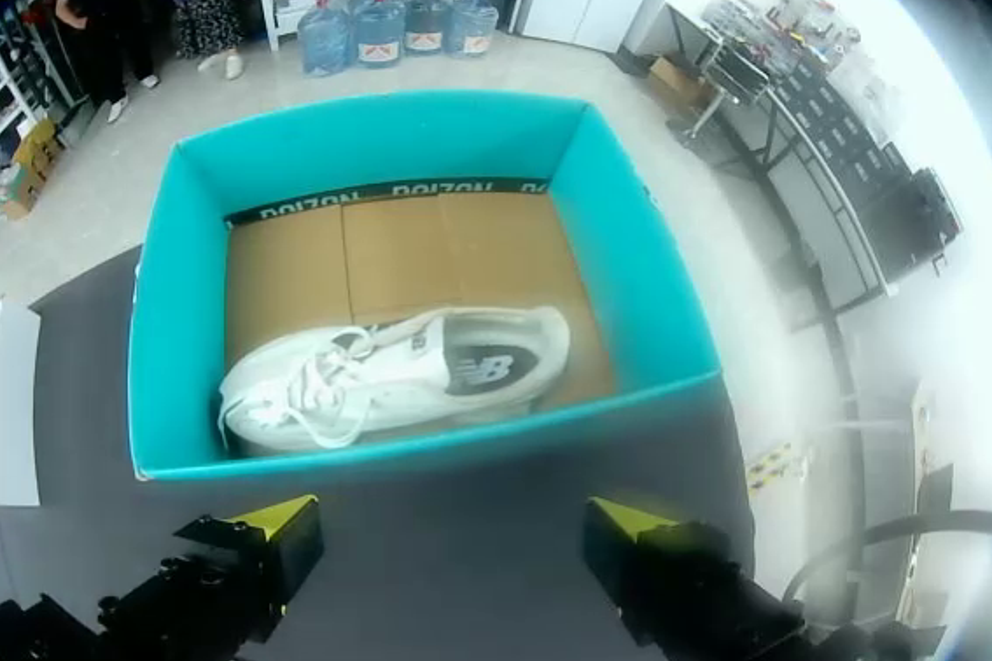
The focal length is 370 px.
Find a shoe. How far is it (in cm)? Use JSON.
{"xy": [322, 387], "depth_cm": 25.3}
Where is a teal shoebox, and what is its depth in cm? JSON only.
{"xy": [408, 142], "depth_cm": 30.8}
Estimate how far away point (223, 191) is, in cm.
29.2
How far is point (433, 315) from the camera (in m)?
0.25
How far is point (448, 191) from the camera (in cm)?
39.7
